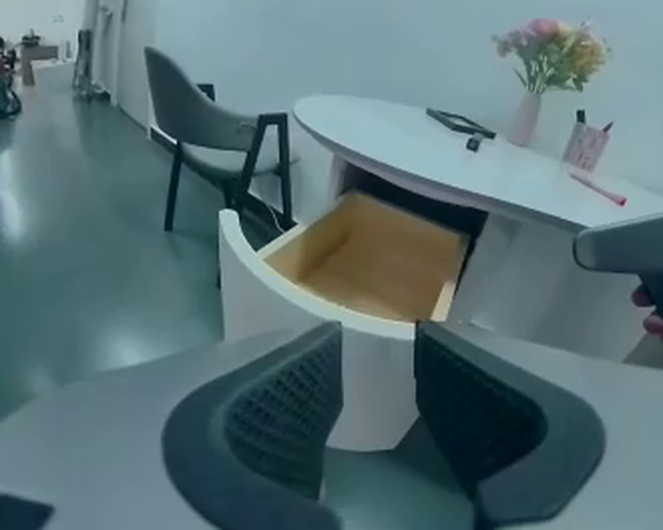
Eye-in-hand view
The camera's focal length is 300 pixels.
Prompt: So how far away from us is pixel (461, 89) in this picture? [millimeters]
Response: I'd say 723 mm.

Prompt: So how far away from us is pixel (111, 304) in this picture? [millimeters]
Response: 1012 mm or so.

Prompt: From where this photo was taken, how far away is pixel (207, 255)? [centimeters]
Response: It's about 130.4 cm away.

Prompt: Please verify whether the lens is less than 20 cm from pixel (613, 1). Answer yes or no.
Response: no

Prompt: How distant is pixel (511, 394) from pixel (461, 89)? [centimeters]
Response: Around 90.9 cm, point to point.

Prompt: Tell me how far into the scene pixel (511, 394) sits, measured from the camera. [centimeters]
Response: Pixel (511, 394) sits about 6.8 cm away.

